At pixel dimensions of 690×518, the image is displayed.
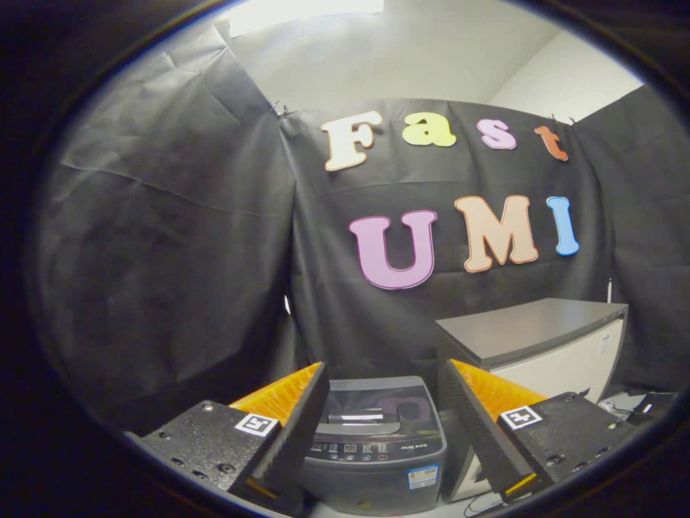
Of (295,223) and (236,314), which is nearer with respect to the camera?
(236,314)

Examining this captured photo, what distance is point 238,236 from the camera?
0.506 meters

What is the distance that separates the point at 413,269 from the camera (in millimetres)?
591

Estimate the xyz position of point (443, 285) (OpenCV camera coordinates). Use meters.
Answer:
(0.255, 0.081, 0.574)

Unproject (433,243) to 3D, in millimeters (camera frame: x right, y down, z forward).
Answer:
(230, -49, 589)

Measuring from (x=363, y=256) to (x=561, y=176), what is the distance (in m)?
0.773

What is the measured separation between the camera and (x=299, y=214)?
0.676m

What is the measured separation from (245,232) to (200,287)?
7.44 inches

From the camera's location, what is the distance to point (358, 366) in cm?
60.1

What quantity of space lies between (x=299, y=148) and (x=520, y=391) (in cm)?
85.9

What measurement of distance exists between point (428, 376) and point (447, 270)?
35.0cm

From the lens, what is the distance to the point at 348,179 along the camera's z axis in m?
0.661

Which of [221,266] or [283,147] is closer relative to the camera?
[221,266]

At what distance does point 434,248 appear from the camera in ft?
1.927

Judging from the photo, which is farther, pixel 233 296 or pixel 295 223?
pixel 295 223

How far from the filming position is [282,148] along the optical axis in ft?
2.357

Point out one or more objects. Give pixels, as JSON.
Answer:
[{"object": "washing machine", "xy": [374, 449]}, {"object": "white cabinet", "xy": [555, 360]}]

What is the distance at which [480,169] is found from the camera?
22.93 inches
